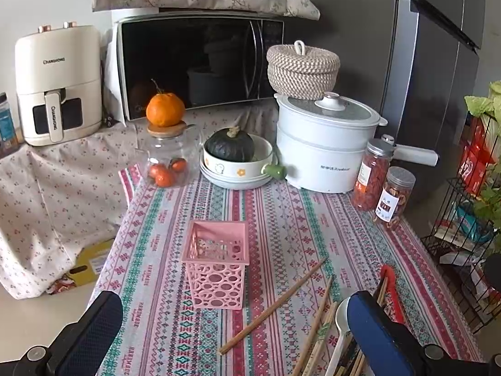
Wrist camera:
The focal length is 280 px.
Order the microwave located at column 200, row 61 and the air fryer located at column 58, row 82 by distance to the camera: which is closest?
the air fryer
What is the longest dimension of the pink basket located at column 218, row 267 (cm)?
11.9 cm
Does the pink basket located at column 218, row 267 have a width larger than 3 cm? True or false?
true
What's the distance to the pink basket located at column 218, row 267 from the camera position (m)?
0.328 m
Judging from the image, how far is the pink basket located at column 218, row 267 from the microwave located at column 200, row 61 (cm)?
54.4 cm
